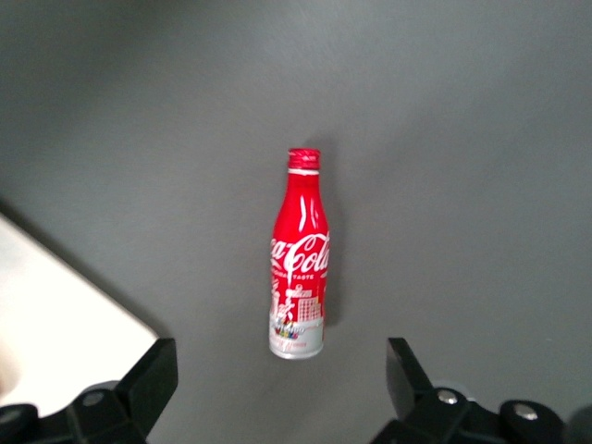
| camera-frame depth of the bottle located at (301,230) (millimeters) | 291 |
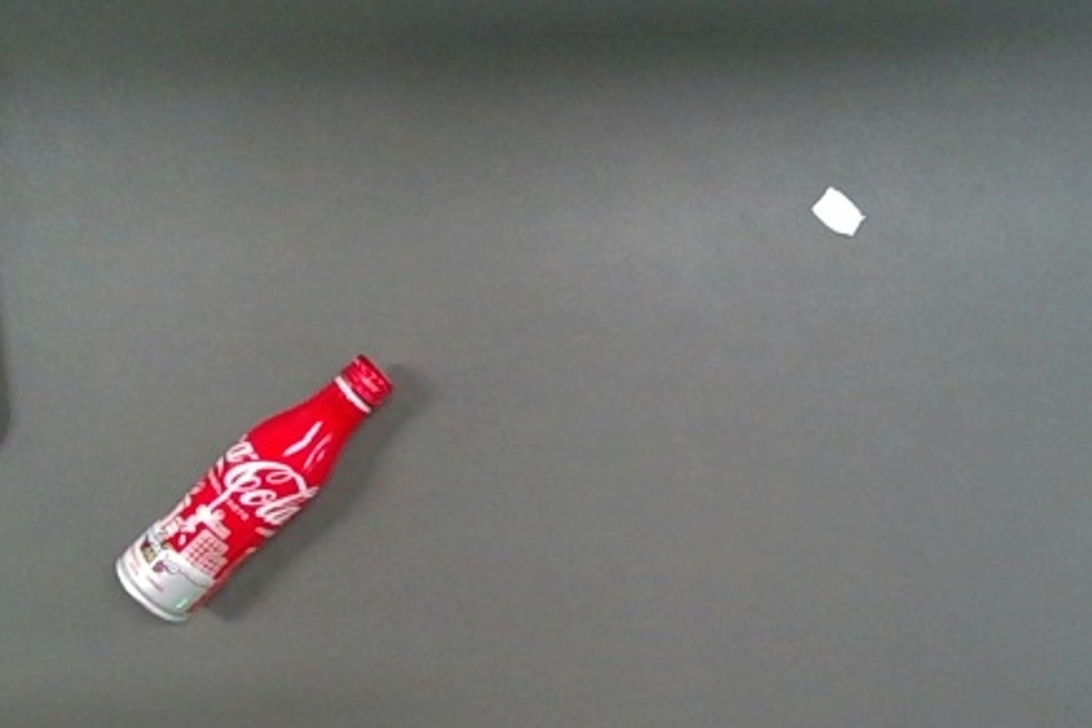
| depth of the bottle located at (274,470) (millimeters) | 525 |
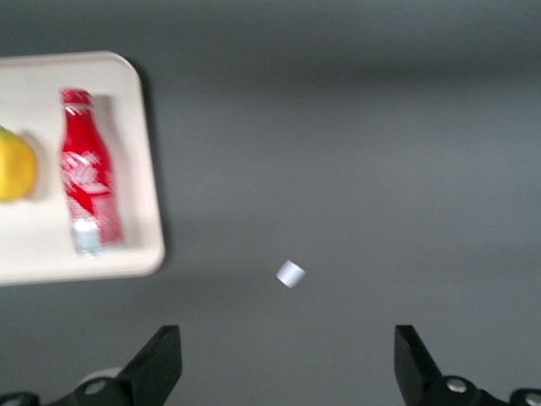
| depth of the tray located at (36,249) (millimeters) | 466 |
